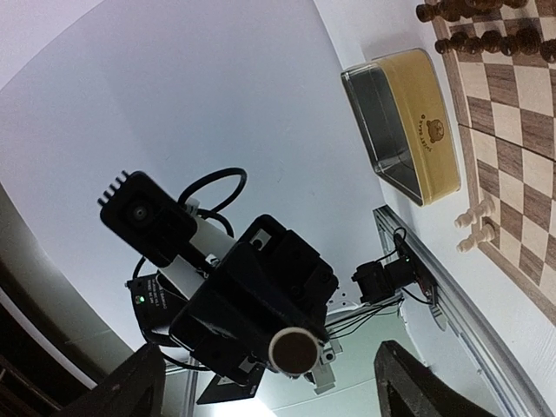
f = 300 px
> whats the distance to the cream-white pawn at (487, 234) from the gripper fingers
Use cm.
25.4
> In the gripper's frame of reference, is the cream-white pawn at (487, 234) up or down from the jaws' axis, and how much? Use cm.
down: 3.9
